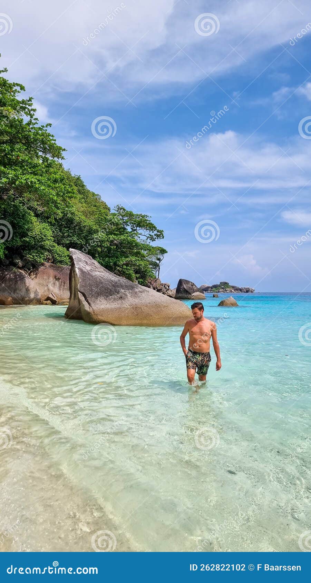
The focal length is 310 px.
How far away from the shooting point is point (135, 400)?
4.24m

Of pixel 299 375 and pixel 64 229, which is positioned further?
pixel 64 229

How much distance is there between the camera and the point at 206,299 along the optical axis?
172 ft

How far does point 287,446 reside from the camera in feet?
10.2

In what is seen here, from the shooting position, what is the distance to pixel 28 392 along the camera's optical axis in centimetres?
438

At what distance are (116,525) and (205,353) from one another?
314cm

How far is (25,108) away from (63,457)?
17.2 m

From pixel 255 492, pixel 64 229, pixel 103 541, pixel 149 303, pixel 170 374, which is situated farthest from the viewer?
pixel 64 229

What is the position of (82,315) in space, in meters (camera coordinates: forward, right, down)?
(12.13, -2.82, 0.94)

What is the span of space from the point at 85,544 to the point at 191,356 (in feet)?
10.8

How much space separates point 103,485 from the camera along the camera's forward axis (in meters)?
2.44

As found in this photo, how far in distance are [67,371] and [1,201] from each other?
14755mm

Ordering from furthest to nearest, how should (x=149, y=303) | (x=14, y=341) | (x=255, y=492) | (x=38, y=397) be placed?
(x=149, y=303) → (x=14, y=341) → (x=38, y=397) → (x=255, y=492)

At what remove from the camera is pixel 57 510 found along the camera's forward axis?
2133 mm

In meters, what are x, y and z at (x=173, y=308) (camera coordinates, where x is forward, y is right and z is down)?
(12.45, 0.70, 0.66)

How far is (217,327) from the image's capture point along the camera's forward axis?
13953mm

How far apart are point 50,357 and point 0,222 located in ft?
47.4

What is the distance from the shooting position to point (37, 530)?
6.48 ft

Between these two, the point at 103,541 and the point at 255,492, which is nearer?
the point at 103,541

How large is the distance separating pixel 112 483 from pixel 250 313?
21.3 m

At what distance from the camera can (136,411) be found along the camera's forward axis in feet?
12.8

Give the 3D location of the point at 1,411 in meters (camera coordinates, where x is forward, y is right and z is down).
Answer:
(3.68, -1.80, 1.41)

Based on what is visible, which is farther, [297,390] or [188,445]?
[297,390]
